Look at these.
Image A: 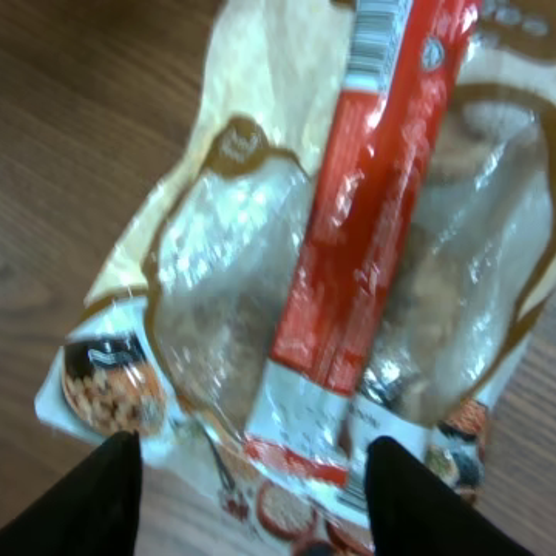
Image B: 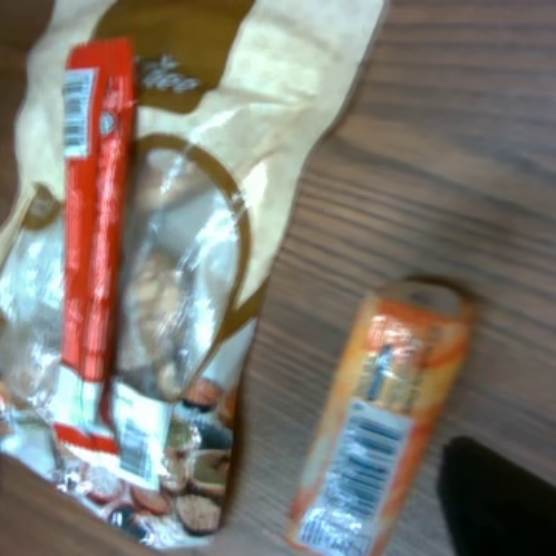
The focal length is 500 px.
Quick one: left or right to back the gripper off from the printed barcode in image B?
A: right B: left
A
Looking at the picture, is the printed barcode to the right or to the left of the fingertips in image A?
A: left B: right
B
